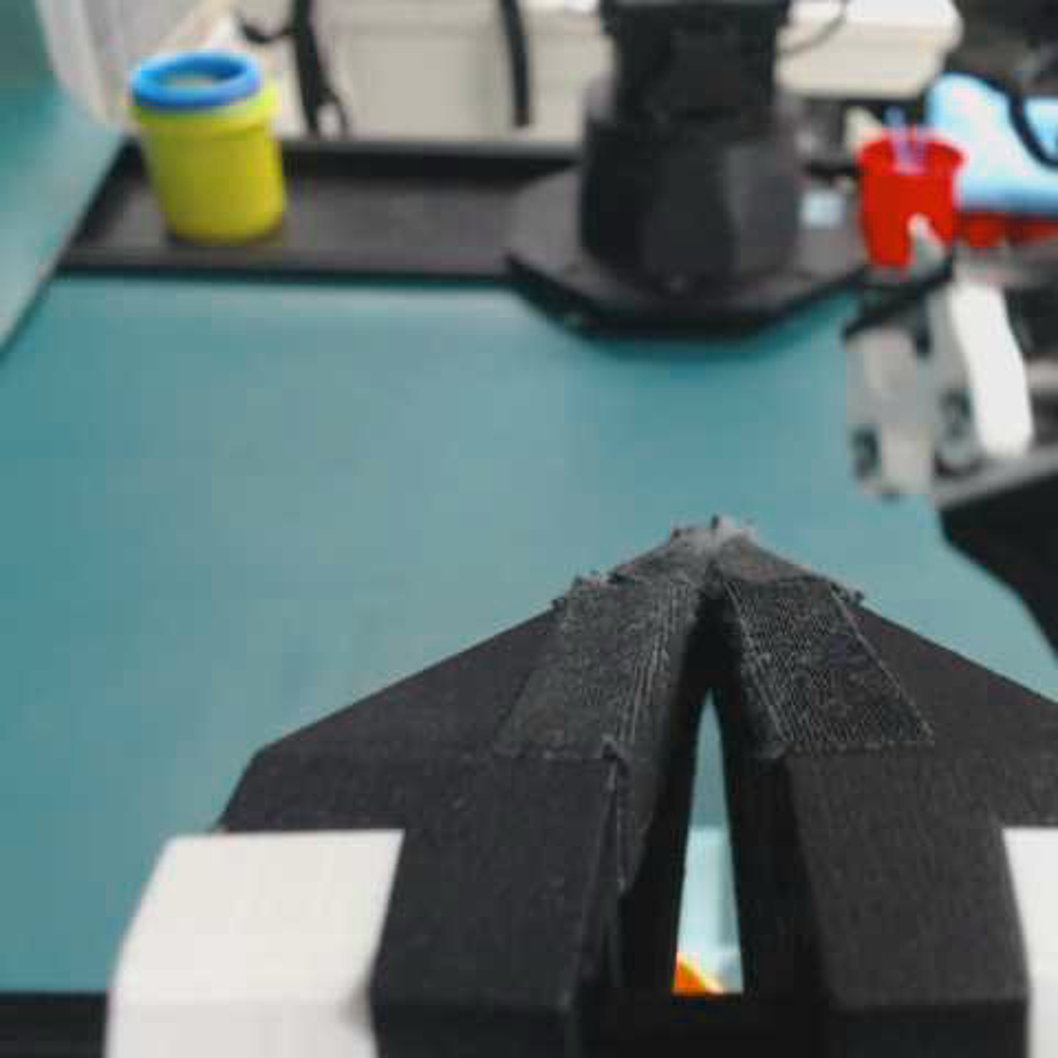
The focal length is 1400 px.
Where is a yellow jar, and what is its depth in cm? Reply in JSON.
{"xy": [203, 144], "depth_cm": 65.5}
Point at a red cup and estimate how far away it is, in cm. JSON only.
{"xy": [909, 195], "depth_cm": 72.1}
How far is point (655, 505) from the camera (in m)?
0.54
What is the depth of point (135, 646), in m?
0.46
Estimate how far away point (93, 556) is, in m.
0.50
